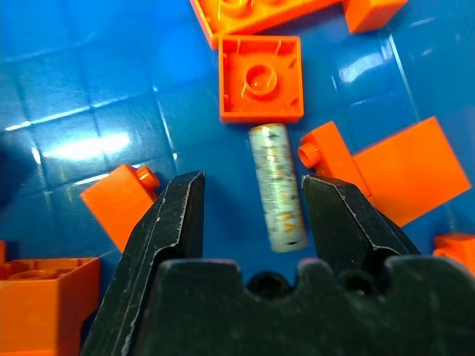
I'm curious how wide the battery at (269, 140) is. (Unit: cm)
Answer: The battery at (269, 140): about 1.4 cm.
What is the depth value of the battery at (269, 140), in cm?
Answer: I'd estimate 10.7 cm.
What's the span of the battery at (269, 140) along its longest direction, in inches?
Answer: My estimate is 1.8 in.
